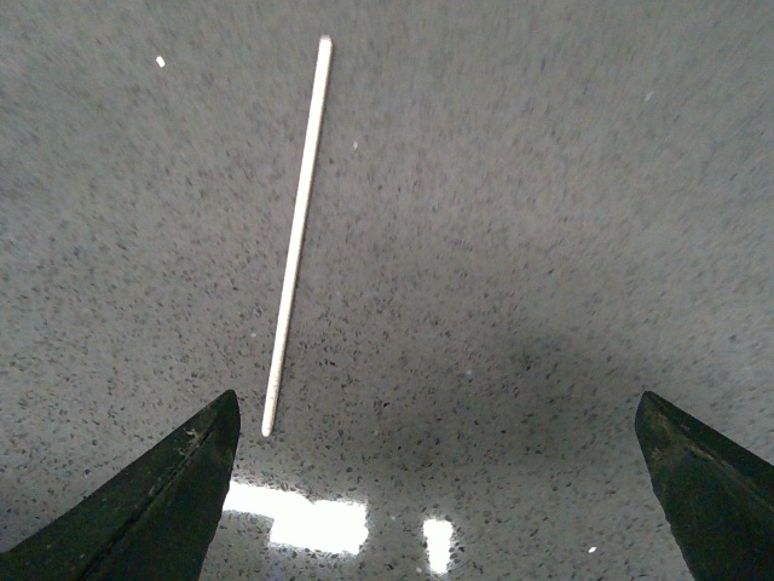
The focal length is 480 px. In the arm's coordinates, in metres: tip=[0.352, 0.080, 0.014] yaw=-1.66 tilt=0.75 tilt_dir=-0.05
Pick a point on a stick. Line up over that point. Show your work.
Stick: at (296, 235)
Where the gripper would land: (410, 404)
Gap right in the picture ≈ -0.059 m
Gap up in the picture ≈ 0.083 m
Picture right, in the arm's axes = (cos(yaw), sin(yaw)) = (cos(-1.66), sin(-1.66)) = (-0.089, -0.996)
Picture up, in the arm's axes = (-sin(yaw), cos(yaw)) = (0.996, -0.089)
Move = gap right · picture right + gap up · picture up = -0.059 · (-0.089, -0.996) + 0.083 · (0.996, -0.089) = (0.088, 0.051) m
Goal = tip + move = (0.352, 0.080) + (0.088, 0.051) = (0.440, 0.131) m
Distance to move = √(0.088² + 0.051²) = 0.102 m
Lined up before moving (within 0.02 m)? 0.102 ≥ 0.02, so no
